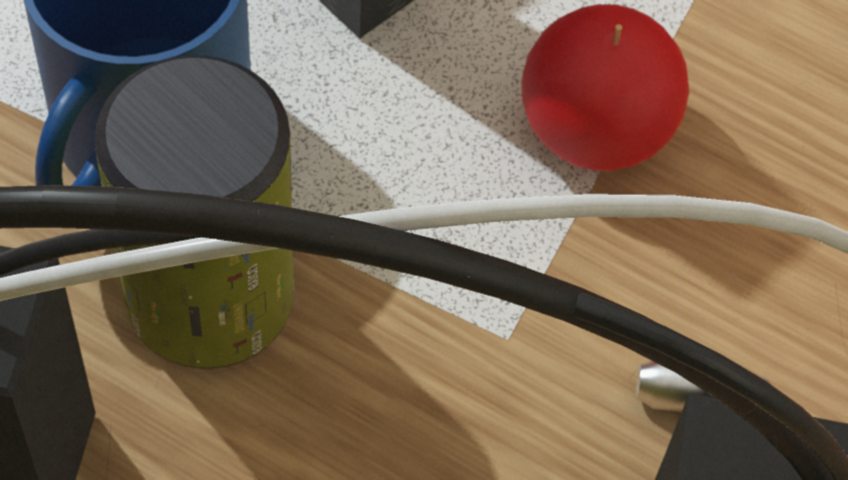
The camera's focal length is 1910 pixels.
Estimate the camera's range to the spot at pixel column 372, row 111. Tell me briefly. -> 31.5 in, roughly.
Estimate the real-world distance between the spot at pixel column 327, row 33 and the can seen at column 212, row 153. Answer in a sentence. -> I get 7.4 in.
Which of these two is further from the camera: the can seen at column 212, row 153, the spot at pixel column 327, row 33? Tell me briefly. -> Probably the spot at pixel column 327, row 33.
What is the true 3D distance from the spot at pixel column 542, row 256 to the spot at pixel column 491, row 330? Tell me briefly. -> About 1.6 in.
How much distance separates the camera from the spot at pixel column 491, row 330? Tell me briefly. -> Approximately 29.6 in.
